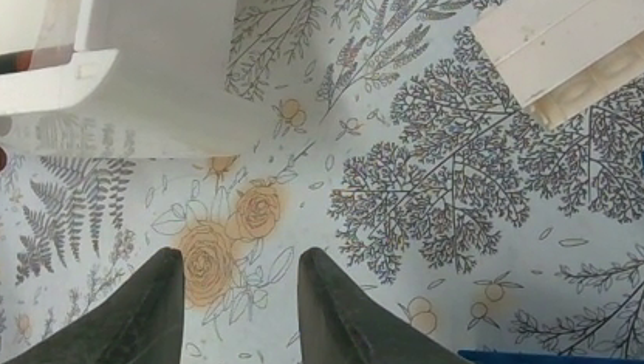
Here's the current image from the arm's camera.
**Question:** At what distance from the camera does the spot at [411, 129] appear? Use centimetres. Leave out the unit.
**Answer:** 29.1

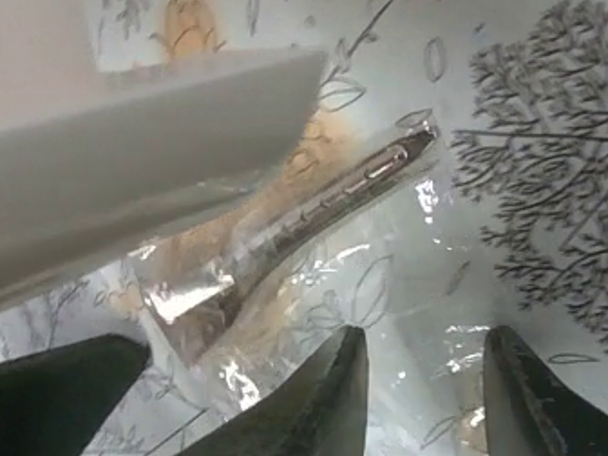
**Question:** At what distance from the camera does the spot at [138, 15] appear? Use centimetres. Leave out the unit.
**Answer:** 19.2

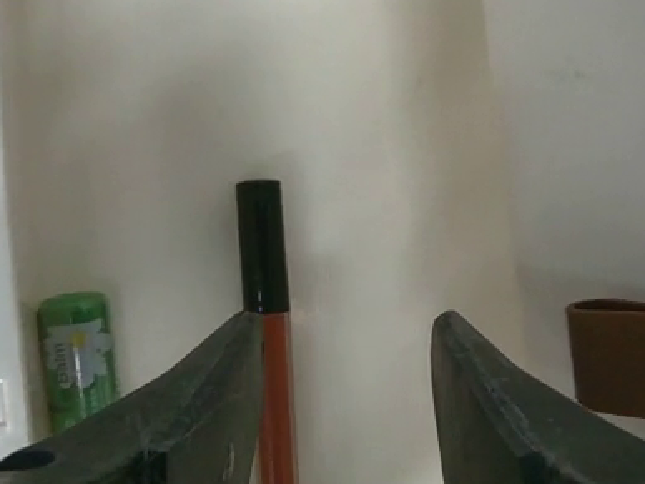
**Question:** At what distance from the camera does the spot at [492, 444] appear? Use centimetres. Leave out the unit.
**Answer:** 8.3

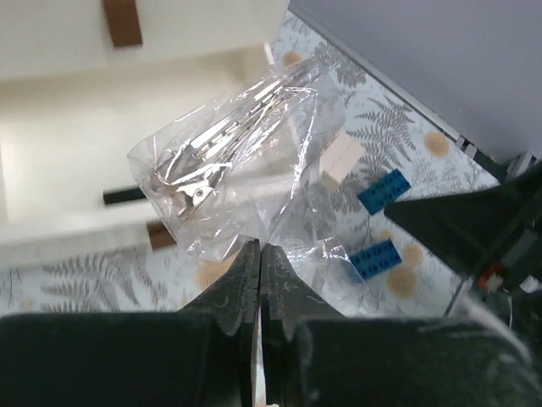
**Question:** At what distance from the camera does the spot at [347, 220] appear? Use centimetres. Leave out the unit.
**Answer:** 45.2

